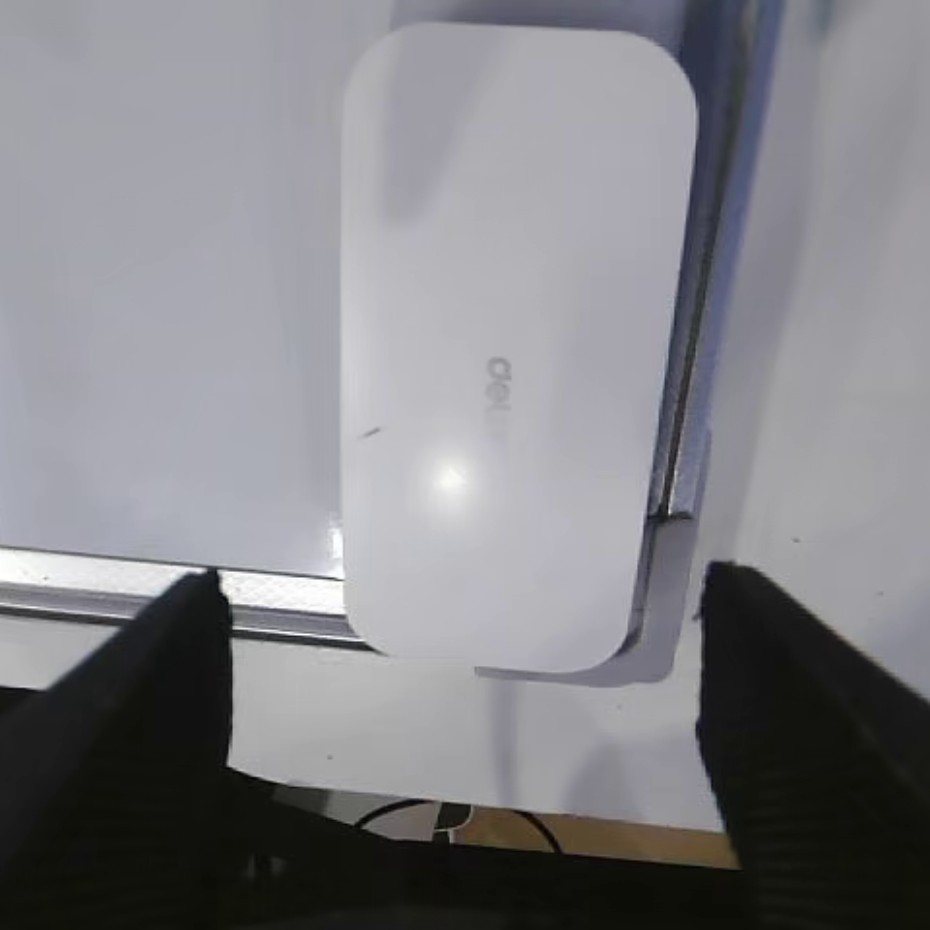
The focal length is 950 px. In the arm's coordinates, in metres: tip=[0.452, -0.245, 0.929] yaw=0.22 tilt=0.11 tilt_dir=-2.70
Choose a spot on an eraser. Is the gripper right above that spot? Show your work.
Eraser: pixel (510, 330)
Spot straight below the gripper: (493, 403)
Gap right in the picture ≈ 0.003 m
Gap up in the picture ≈ 0.014 m
Picture right, in the arm's axes = (cos(yaw), sin(yaw)) = (cos(0.22), sin(0.22)) = (0.976, 0.218)
Picture up, in the arm's axes = (-sin(yaw), cos(yaw)) = (-0.218, 0.976)
Move = gap right × picture right + gap up × picture up = 0.003 × (0.976, 0.218) + 0.014 × (-0.218, 0.976) = (0.000, 0.014) m
Goal = tip + move = (0.452, -0.245) + (0.000, 0.014) = (0.452, -0.231) m
Length of the move = √(0.000² + 0.014²) = 0.014 m
Lined up (within 0.02 m)? 0.014 < 0.02, so yes
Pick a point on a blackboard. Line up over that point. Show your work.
Blackboard: pixel (97, 272)
Spot straight below the gripper: (493, 403)
Gap right in the picture ≈ -0.093 m
Gap up in the picture ≈ 0.012 m
Picture right, in the arm's axes = (cos(yaw), sin(yaw)) = (cos(0.22), sin(0.22)) = (0.976, 0.218)
Picture up, in the arm's axes = (-sin(yaw), cos(yaw)) = (-0.218, 0.976)
Move = gap right × picture right + gap up × picture up = -0.093 × (0.976, 0.218) + 0.012 × (-0.218, 0.976) = (-0.093, -0.009) m
Goal = tip + move = (0.452, -0.245) + (-0.093, -0.009) = (0.359, -0.254) m
Length of the move = √((-0.093)² + (-0.009)²) = 0.093 m
Already lined up (within 0.02 m)? 0.093 ≥ 0.02, so no
